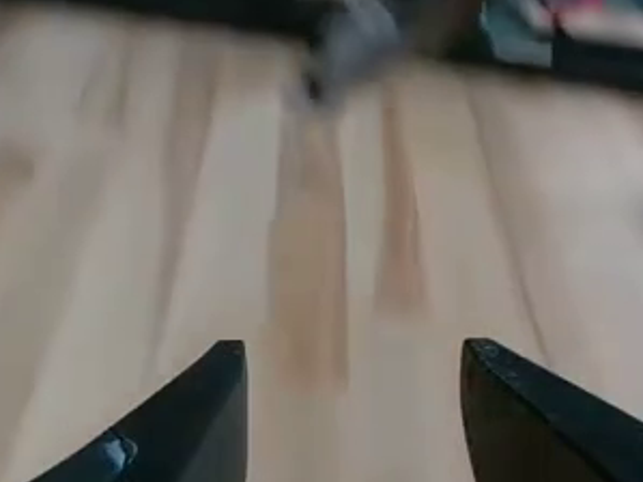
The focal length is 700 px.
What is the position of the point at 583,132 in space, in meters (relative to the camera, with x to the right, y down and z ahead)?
(0.197, -0.081, 0.532)

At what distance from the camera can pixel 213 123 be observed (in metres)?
0.46

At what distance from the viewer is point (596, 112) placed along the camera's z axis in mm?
561

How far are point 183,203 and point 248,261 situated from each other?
0.06m

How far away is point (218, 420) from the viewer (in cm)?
7.9

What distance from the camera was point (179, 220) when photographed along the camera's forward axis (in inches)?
15.06

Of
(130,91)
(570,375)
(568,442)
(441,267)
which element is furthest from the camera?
(130,91)

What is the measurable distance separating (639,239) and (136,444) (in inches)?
16.87

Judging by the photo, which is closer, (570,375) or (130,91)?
(570,375)

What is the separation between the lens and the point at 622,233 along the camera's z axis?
442 mm

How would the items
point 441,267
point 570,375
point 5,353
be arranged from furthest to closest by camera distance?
1. point 441,267
2. point 570,375
3. point 5,353

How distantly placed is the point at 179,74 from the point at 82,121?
9.2 centimetres

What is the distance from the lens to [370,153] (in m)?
0.46

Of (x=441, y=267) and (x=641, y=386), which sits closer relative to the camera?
(x=641, y=386)

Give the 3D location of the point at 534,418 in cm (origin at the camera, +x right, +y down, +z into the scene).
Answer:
(2.5, 2.0, 8.1)

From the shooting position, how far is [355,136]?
47.6cm

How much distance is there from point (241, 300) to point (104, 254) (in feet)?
0.24

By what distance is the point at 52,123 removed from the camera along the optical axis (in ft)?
1.42

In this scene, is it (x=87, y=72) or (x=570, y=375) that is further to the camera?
(x=87, y=72)

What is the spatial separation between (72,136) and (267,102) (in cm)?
13.7

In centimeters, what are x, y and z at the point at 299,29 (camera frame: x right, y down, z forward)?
(-1.8, -17.0, 56.9)

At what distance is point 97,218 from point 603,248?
29.5 cm

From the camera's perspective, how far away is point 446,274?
1.262ft
